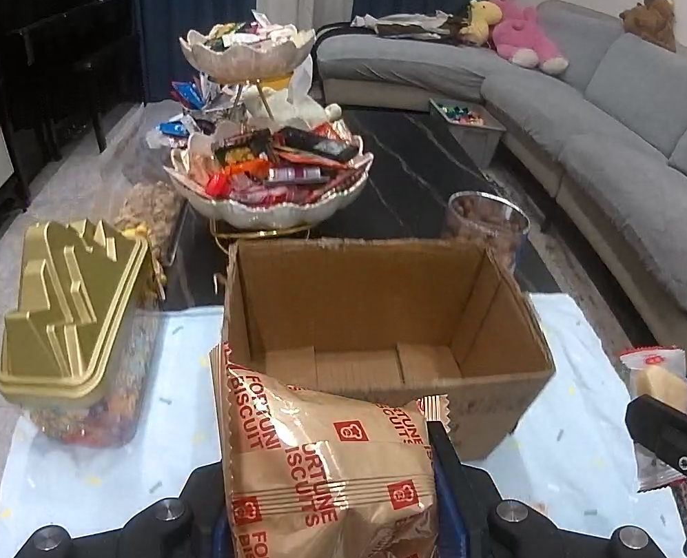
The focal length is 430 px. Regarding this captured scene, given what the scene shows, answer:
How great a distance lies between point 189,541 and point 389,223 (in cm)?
61.7

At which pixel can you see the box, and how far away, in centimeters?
(386, 351), 45.3 centimeters

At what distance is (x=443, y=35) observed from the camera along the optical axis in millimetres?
1897

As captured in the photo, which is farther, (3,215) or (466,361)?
(3,215)

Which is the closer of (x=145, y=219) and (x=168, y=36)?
(x=145, y=219)

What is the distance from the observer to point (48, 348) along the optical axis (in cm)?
27.3

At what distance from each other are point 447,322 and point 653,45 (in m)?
1.99

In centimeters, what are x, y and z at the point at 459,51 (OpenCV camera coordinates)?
(57.0, -114.1, 183.4)

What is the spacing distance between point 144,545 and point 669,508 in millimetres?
516

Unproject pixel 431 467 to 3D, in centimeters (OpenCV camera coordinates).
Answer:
(2.0, 4.2, 8.8)

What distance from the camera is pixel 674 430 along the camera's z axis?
0.10 metres

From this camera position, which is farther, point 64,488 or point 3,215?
point 3,215

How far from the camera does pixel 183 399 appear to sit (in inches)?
15.52

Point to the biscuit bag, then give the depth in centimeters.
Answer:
[323, 476], 7.7 centimeters

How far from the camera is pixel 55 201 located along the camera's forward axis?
55.89 inches

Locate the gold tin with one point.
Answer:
(75, 324)

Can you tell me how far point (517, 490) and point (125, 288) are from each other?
42.3cm

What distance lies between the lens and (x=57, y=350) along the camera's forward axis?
0.28 metres

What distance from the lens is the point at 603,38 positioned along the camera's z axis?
1.65 m

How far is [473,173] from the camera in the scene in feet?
2.74
